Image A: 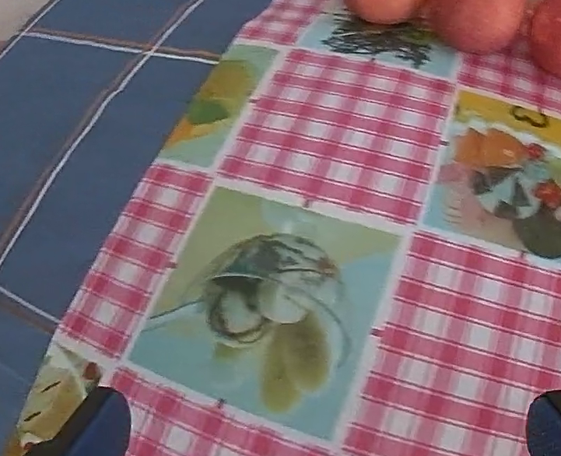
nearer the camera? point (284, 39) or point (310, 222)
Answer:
point (310, 222)
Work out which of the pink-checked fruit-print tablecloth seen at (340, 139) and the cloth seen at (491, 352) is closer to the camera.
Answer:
the cloth
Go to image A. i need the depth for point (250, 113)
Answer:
30.8 centimetres
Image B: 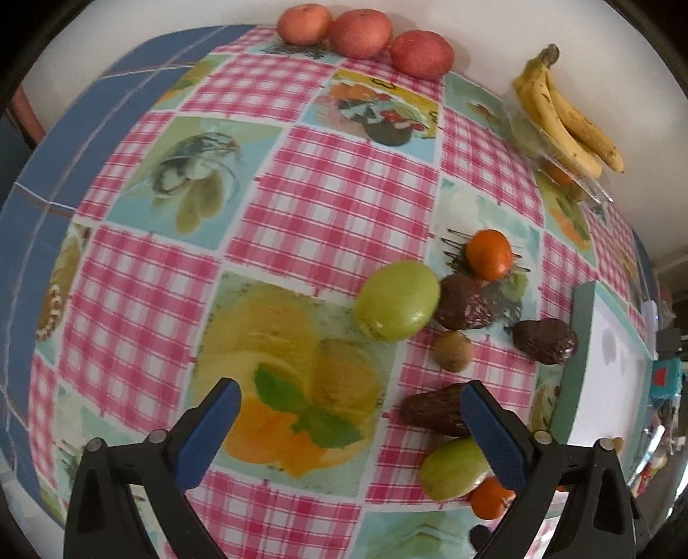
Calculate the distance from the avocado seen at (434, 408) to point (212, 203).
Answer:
18.6 centimetres
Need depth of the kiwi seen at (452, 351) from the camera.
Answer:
14.3 centimetres
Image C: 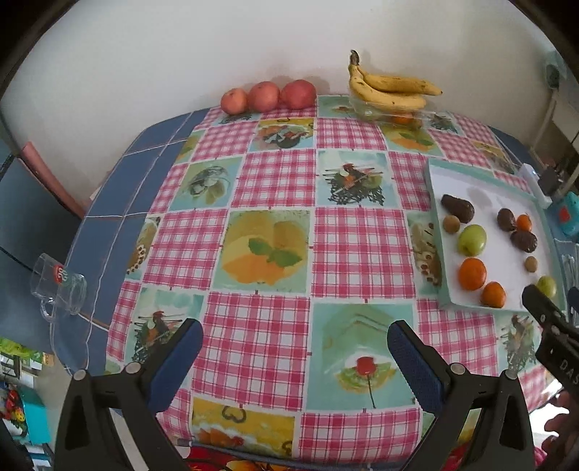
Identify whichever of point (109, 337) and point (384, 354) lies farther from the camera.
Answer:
point (109, 337)
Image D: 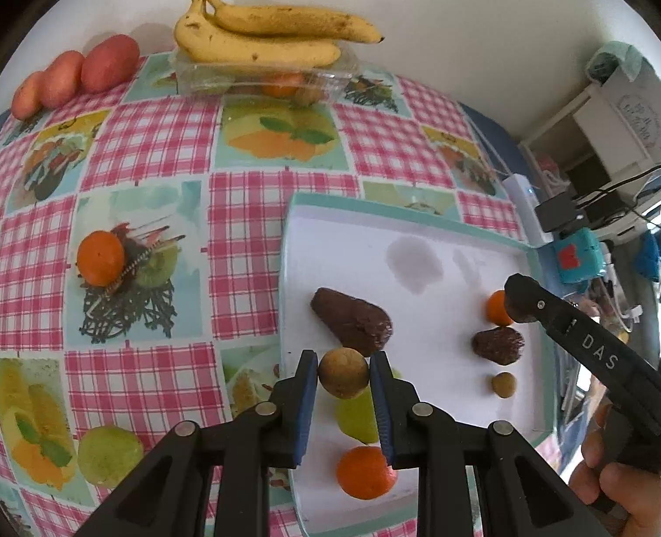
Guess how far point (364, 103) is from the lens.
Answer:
28.6 centimetres
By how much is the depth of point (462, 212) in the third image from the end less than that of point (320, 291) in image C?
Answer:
5.6 centimetres
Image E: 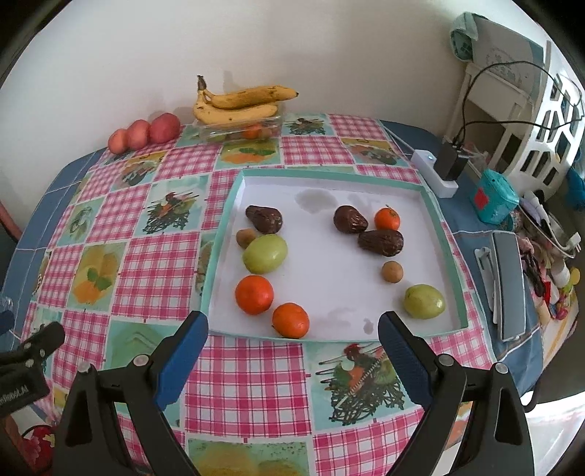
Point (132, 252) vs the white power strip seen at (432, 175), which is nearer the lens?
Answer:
point (132, 252)
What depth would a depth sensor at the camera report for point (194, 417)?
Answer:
15.9 centimetres
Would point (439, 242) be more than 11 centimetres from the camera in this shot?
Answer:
yes
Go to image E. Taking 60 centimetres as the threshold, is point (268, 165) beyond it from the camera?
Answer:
no
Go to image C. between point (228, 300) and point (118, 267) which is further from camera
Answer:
point (118, 267)
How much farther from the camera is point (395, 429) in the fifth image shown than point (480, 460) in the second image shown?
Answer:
3.4 centimetres
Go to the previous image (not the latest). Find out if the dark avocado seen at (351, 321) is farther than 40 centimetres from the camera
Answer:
no
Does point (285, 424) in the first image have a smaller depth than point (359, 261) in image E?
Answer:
yes
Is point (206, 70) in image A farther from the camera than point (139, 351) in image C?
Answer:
yes
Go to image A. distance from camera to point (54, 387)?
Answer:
23.2 centimetres
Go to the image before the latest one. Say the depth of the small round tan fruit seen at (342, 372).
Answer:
10.9 centimetres
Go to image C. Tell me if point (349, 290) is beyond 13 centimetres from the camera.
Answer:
yes
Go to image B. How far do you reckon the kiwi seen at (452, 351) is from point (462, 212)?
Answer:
10.9 centimetres
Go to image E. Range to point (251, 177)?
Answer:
31.8 centimetres
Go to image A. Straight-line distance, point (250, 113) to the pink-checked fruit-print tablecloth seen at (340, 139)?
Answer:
6.4 centimetres
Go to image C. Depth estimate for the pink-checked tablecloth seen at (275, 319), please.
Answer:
22.9 centimetres
